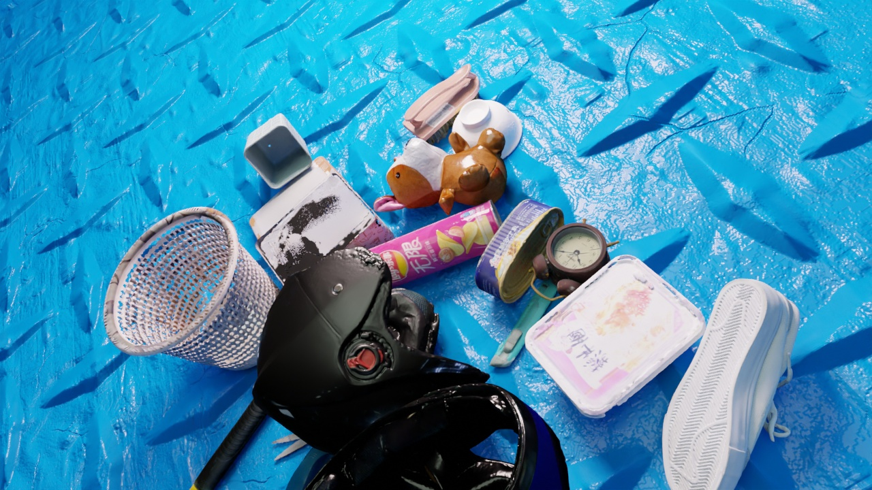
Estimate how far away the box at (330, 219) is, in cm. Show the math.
Edges: (273, 270), (359, 195)
Actual span across the view ≈ 18.6 cm
Span in the image = √((359 − 273)² + (270 − 195)²) = 114 px
Focal length ≈ 630 px
Depth = focal length × actual span / span in the image = 630 × 18.6 / 114 = 102.8 cm
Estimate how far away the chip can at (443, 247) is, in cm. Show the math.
Edges: (388, 266), (501, 221)
Actual span across the view ≈ 17.4 cm
Span in the image = √((501 − 388)² + (266 − 221)²) = 122 px
Depth = focal length × actual span / span in the image = 630 × 17.4 / 122 = 89.9 cm
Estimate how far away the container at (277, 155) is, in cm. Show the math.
Edges: (258, 127), (296, 176)
Actual span across the view ≈ 11.1 cm
Span in the image = √((296 − 258)² + (176 − 127)²) = 62 px
Depth = focal length × actual span / span in the image = 630 × 11.1 / 62 = 112.8 cm
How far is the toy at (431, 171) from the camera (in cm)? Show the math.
Edges: (374, 202), (505, 186)
Actual span across the view ≈ 19.8 cm
Span in the image = √((505 − 374)² + (202 − 186)²) = 132 px
Depth = focal length × actual span / span in the image = 630 × 19.8 / 132 = 94.5 cm
